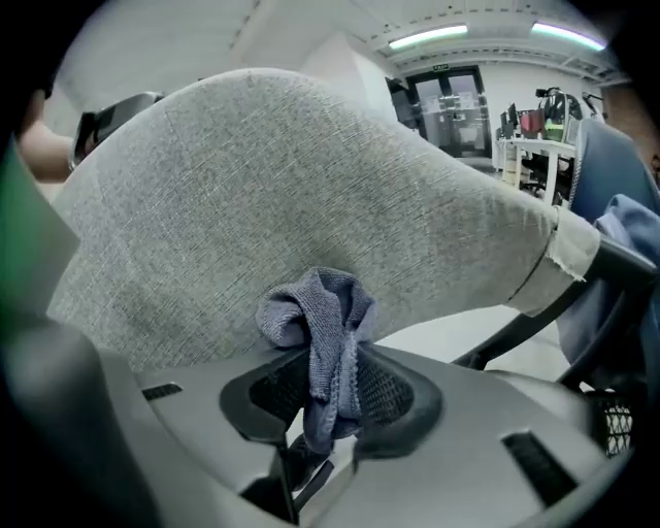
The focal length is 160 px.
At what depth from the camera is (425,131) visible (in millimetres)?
3116

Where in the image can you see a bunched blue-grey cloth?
[316,308]

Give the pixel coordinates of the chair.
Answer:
(258,196)
